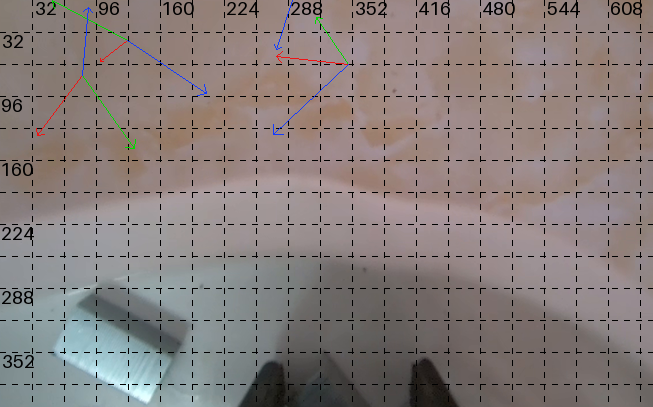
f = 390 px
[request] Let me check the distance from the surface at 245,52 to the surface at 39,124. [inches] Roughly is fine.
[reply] 2 inches
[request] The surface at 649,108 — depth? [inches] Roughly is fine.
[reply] 4 inches
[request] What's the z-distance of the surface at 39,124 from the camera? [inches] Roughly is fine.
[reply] 4 inches
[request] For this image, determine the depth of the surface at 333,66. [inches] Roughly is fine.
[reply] 4 inches
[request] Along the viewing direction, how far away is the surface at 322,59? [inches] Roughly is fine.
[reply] 4 inches
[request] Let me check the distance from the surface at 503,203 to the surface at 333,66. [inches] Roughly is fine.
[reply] 2 inches
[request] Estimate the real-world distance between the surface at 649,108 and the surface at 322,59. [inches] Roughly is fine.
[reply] 3 inches
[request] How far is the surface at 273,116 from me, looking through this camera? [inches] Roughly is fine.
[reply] 4 inches
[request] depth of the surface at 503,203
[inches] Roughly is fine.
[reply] 4 inches
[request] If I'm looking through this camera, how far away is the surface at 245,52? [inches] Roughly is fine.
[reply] 4 inches
